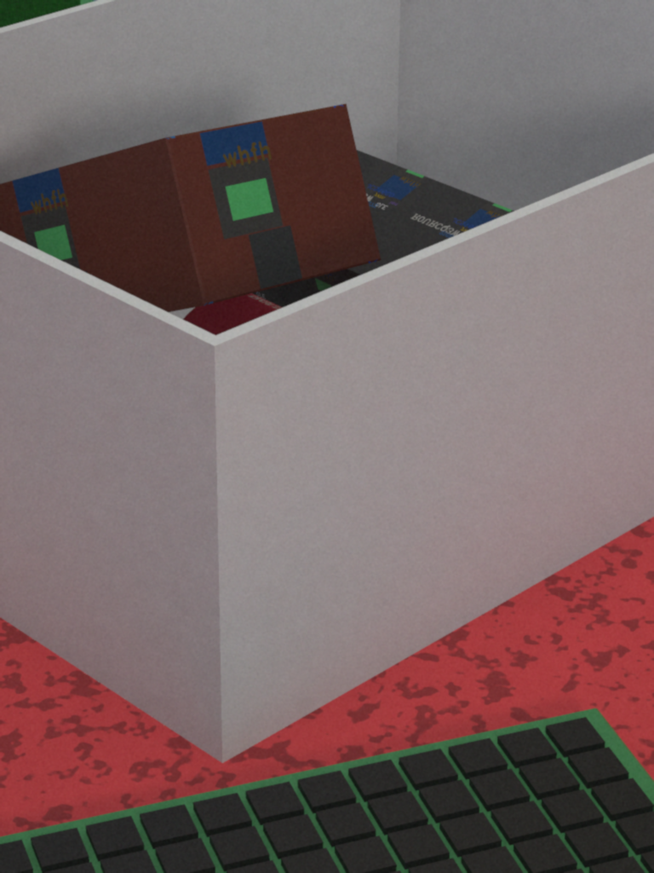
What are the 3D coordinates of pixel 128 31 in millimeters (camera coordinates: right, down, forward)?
(-93, -190, 1071)

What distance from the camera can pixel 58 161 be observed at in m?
1.07

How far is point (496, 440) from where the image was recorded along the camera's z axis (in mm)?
884

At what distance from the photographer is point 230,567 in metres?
0.80

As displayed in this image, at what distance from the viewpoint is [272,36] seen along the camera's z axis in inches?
44.86

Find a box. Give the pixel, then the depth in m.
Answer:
(205, 211), 0.882 m

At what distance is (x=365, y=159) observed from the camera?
1.09m

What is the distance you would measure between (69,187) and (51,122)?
0.14 m

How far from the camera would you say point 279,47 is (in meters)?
1.15

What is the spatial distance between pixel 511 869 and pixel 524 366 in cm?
21.0

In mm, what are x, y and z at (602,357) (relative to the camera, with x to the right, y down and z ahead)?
(110, -32, 916)

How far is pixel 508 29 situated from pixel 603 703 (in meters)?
0.41

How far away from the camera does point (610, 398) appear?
930mm

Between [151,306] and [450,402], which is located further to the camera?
[450,402]

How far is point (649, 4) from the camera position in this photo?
107.9cm

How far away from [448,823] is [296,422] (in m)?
0.15

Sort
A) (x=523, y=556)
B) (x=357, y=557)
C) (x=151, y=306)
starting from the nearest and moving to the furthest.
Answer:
1. (x=151, y=306)
2. (x=357, y=557)
3. (x=523, y=556)

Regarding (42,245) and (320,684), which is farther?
(42,245)
